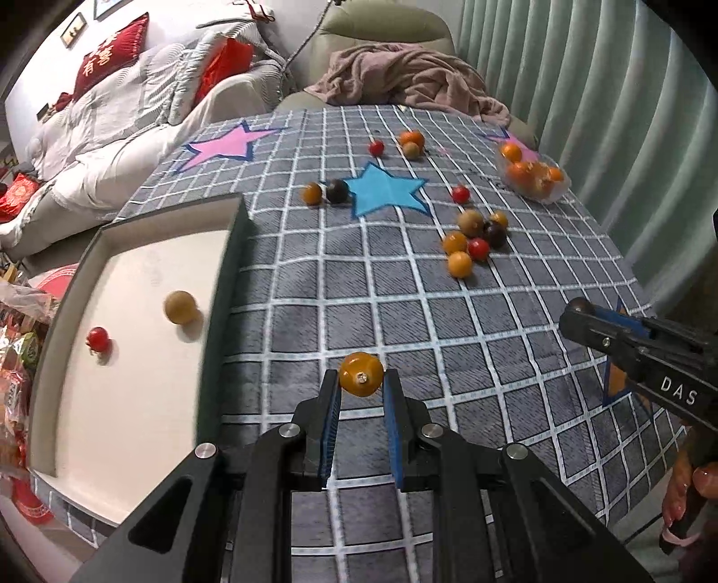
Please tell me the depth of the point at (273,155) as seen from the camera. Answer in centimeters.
35.7 centimeters
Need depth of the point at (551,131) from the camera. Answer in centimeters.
67.7 centimeters
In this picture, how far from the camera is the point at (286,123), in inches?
17.8 inches
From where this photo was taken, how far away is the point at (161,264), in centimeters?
22.2 centimeters
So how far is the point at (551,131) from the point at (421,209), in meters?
0.910 meters
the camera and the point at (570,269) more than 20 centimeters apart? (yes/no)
yes
